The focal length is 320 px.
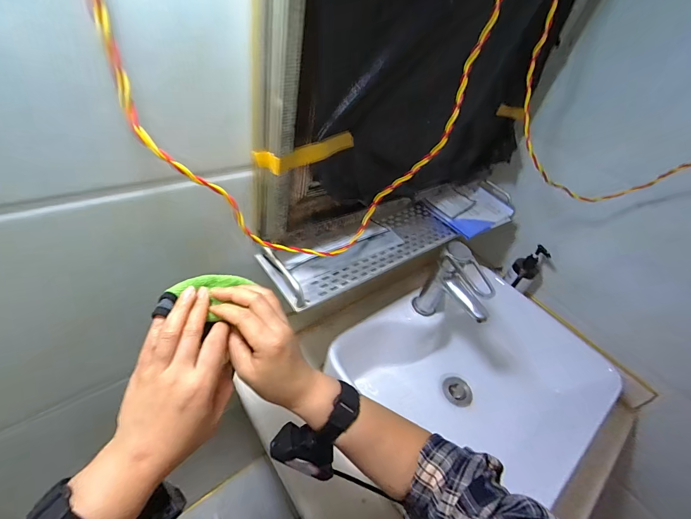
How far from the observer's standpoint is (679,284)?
0.716 meters

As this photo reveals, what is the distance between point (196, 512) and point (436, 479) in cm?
102.1

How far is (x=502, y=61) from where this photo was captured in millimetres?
539

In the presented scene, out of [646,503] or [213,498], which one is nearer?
[646,503]

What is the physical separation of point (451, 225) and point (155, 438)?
57.4 centimetres

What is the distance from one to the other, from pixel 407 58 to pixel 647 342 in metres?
0.743

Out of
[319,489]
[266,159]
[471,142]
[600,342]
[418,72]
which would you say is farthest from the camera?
[600,342]

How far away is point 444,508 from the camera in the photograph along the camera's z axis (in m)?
0.293

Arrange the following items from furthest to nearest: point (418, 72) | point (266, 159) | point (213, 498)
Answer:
point (213, 498), point (418, 72), point (266, 159)

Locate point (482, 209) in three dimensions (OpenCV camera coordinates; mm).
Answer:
(303, -110, 715)

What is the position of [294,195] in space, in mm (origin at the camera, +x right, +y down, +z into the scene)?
(-69, -86, 434)

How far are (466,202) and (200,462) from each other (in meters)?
1.109

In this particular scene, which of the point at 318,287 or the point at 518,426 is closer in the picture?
the point at 318,287

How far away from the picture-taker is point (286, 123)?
0.330 metres

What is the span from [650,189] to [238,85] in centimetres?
78.0

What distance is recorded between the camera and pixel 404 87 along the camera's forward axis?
42.5 cm

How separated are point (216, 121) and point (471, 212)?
21.18 inches

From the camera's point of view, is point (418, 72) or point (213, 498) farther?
point (213, 498)

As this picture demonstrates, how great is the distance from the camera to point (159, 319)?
290 mm

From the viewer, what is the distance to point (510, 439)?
0.760 metres

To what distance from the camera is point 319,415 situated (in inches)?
12.62

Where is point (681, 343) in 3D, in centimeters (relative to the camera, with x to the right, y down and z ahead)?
(63.9, 16.0, 61.5)

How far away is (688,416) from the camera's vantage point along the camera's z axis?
0.628 metres
